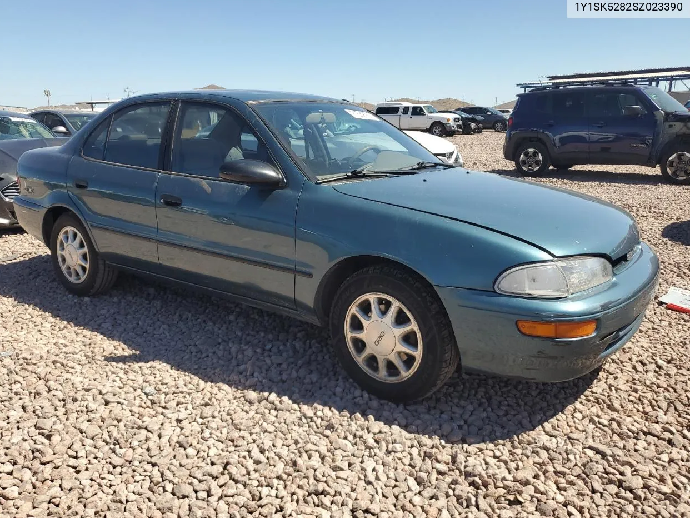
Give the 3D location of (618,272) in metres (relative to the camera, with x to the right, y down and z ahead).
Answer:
(1.39, 0.07, 2.87)

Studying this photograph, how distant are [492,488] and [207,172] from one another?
246 cm

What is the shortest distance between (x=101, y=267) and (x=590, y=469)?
3.69m

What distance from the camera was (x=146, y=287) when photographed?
190 inches

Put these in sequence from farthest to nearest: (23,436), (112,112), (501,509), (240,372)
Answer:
(112,112), (240,372), (23,436), (501,509)

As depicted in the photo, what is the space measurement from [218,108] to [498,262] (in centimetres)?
216

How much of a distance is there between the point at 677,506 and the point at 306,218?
214 centimetres

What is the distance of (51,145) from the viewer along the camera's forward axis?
7724 millimetres

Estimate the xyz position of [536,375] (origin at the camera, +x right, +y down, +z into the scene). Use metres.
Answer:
(0.90, 0.55, 2.66)

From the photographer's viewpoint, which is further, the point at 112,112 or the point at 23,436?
the point at 112,112

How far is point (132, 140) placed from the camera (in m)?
4.15

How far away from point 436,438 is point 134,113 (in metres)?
3.19

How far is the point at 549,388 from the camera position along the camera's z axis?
3173 mm

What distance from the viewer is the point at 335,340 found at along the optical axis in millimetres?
3142

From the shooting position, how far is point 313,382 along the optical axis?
3.26 metres

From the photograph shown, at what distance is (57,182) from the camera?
4.50 m

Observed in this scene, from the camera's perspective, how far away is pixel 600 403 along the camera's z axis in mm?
3001

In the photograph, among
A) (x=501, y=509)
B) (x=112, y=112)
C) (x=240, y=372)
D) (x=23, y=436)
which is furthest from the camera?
(x=112, y=112)

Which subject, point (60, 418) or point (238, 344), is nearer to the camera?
point (60, 418)

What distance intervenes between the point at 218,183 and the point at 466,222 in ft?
5.24

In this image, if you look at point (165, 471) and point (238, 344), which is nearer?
point (165, 471)

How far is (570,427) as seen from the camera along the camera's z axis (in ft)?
9.19

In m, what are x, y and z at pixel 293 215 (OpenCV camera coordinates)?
(-0.29, -0.24, 3.16)
